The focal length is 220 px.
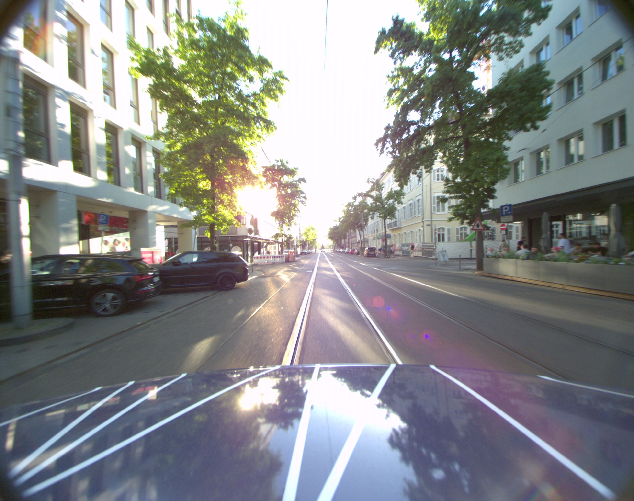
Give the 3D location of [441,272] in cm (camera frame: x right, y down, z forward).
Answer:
(813, 126, 1467)

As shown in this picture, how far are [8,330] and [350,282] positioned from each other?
1063cm

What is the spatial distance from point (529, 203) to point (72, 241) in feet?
77.1

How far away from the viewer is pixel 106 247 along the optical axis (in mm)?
13306

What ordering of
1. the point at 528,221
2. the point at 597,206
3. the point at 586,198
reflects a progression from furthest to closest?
the point at 528,221, the point at 597,206, the point at 586,198

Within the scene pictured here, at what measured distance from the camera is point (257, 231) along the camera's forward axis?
32.3 metres

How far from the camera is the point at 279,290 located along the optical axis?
30.9 feet

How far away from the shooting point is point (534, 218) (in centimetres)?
1411

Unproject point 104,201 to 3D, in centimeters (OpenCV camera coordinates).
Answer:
(-910, -220, 950)

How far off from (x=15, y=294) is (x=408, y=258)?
1212 inches

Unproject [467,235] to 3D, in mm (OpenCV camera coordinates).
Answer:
(17935, -2036, 26782)

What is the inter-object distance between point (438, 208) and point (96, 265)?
105 ft

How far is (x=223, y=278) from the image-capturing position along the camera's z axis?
9552 millimetres

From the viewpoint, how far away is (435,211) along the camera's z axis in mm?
28479

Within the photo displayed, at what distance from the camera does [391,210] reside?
29489 mm

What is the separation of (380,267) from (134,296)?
16.4m

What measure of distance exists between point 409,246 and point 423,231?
12.9 ft

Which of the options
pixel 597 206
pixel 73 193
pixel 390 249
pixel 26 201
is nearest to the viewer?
pixel 73 193

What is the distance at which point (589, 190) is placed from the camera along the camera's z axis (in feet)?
29.9

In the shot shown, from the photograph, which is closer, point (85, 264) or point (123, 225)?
point (85, 264)

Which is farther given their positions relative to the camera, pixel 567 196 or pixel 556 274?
pixel 567 196

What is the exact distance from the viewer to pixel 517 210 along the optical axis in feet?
42.7

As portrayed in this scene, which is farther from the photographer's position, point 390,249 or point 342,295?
point 390,249
